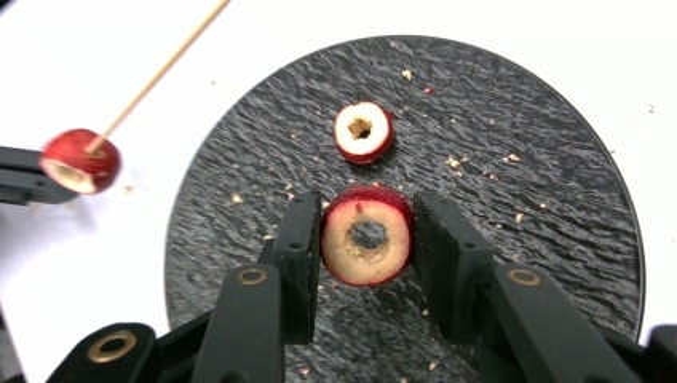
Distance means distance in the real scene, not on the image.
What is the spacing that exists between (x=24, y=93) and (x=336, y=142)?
0.30 meters

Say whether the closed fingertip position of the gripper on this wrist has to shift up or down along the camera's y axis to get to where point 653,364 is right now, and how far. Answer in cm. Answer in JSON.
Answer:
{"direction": "down", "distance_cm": 2.0}

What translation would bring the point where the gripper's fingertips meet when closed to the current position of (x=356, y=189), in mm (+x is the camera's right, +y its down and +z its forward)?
(-3, -7, -5)

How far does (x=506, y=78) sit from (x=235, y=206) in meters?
0.15

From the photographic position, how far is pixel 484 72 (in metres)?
0.16

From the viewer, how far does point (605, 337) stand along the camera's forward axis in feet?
0.20

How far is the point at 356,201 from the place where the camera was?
0.322 ft

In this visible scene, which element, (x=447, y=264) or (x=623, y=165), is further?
(x=623, y=165)

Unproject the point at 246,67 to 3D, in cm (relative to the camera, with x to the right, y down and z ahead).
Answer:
(-6.1, -8.2, 23.1)

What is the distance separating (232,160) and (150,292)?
0.305ft

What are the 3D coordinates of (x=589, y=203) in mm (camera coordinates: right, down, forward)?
(100, 5, 137)

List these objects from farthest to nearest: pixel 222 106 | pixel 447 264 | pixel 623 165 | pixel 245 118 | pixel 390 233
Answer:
pixel 222 106, pixel 245 118, pixel 623 165, pixel 390 233, pixel 447 264

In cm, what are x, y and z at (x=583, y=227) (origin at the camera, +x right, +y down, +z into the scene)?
(9.7, 1.4, 13.6)

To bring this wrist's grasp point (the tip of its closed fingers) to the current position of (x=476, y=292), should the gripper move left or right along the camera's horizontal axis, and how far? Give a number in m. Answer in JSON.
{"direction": "right", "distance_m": 0.020}

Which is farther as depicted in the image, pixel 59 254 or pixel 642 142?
pixel 59 254

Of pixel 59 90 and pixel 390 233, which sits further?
pixel 59 90

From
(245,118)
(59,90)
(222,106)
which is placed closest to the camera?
(245,118)

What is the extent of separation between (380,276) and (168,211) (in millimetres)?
165

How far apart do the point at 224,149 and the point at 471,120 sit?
130 mm

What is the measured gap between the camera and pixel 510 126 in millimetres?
157

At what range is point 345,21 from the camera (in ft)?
0.72

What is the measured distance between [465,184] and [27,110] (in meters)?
0.34

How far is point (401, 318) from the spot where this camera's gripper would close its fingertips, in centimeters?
6.7

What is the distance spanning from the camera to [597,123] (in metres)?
0.16

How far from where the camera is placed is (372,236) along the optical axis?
166 millimetres

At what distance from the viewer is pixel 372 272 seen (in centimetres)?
10.0

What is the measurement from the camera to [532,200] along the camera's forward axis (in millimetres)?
147
